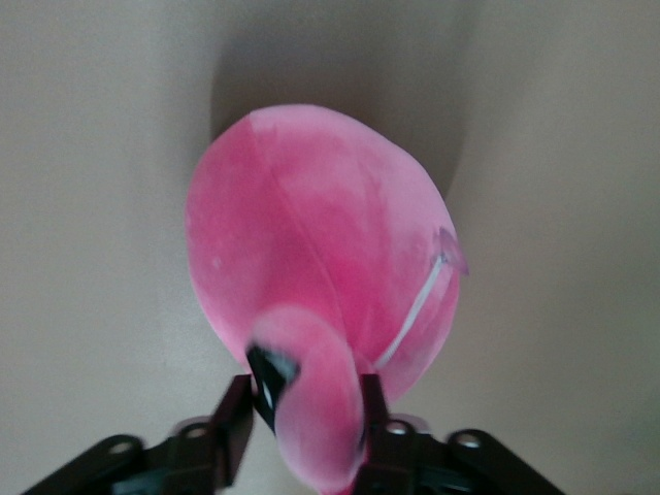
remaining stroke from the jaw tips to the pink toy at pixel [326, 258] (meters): 0.008
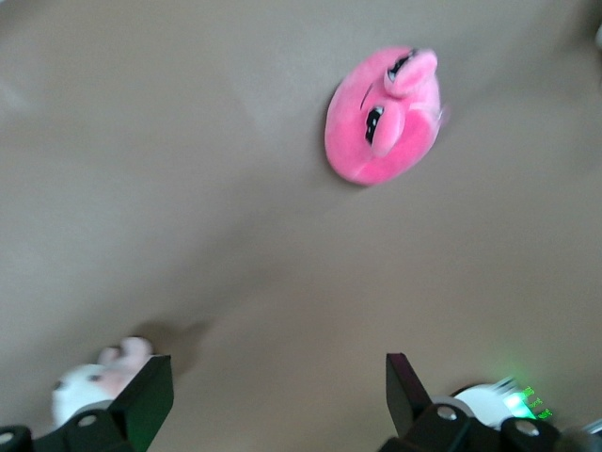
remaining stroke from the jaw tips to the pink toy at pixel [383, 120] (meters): 0.273
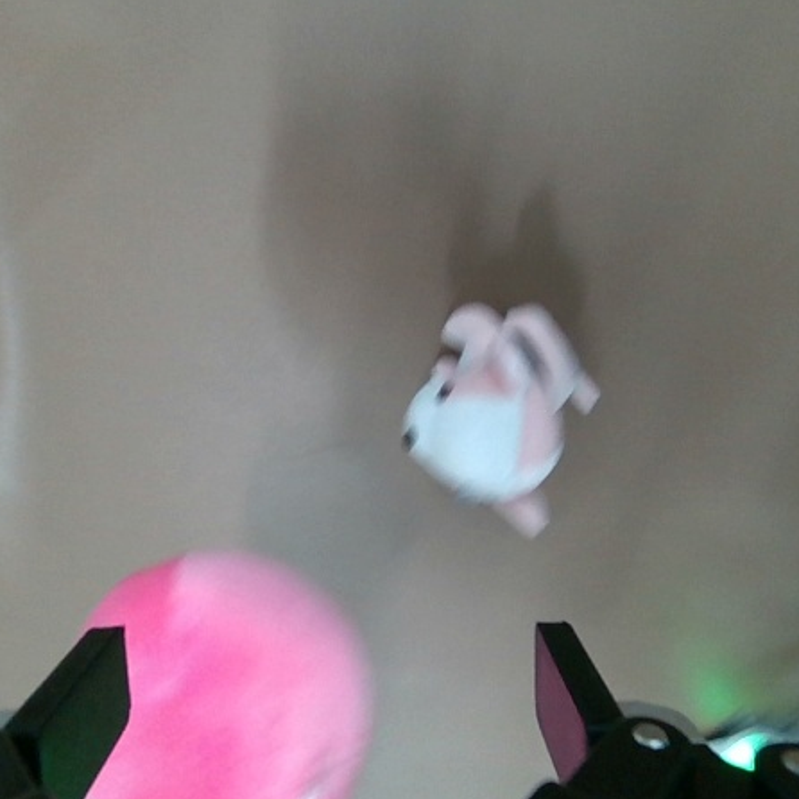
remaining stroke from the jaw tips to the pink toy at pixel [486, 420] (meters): 0.325
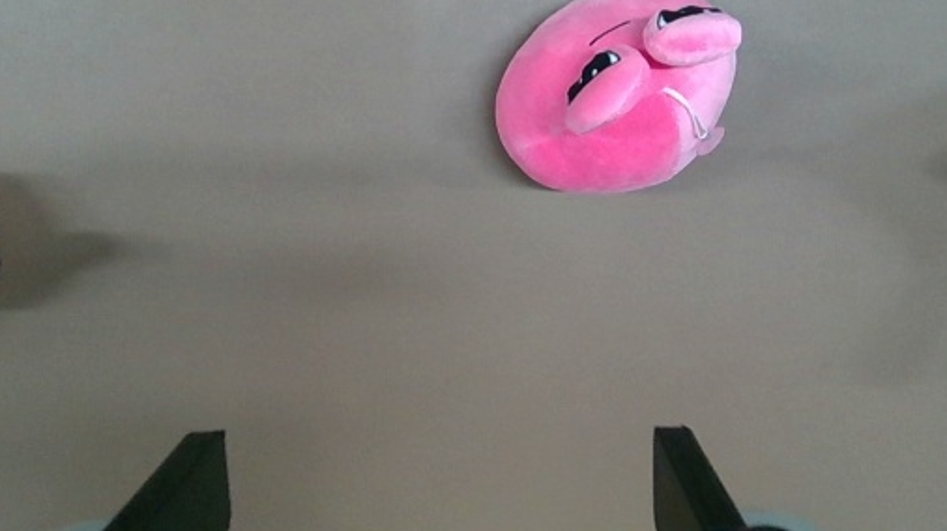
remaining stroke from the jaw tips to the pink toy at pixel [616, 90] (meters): 0.307
